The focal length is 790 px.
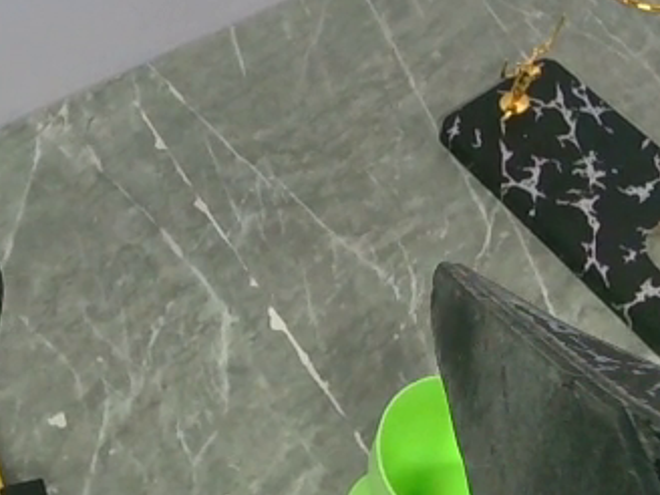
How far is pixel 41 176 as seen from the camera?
0.66 m

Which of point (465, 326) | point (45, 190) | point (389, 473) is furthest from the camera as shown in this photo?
point (45, 190)

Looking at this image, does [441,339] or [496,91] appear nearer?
[441,339]

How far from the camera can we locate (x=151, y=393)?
1.900 feet

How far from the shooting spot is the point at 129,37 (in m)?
0.68

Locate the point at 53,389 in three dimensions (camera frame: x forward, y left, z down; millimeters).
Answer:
(572, 205, 105)

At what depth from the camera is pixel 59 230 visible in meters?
0.63

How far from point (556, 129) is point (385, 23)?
195 mm

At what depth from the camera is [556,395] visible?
99mm

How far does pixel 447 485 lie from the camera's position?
48.8 centimetres

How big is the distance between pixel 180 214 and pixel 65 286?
111mm

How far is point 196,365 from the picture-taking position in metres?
0.59

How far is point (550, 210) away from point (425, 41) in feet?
0.70

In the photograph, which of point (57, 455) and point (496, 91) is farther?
point (496, 91)

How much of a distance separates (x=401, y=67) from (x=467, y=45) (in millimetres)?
73

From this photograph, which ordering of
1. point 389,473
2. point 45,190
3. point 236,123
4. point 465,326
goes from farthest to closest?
point 236,123 → point 45,190 → point 389,473 → point 465,326

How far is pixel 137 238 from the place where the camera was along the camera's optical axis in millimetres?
637

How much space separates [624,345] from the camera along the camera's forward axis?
0.64 meters

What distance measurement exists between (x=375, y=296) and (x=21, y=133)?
1.121ft

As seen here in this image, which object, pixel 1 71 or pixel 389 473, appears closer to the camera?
pixel 389 473

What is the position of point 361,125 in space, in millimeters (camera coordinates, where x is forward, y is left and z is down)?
(712, -27, -110)

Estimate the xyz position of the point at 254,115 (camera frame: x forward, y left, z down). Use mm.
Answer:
(705, 69, -119)

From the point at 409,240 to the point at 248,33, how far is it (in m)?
0.26
